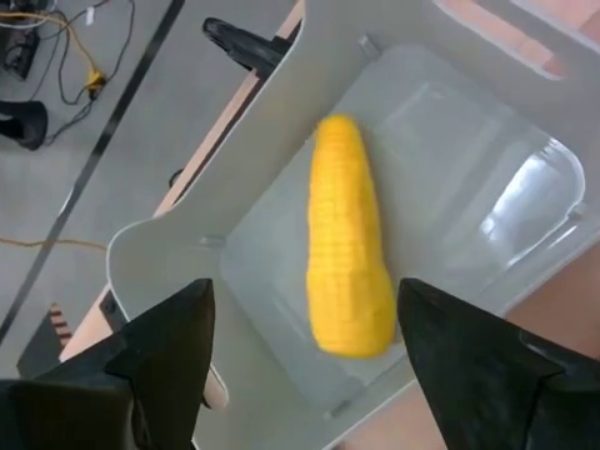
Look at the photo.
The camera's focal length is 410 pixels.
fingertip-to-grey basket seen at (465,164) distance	131 millimetres
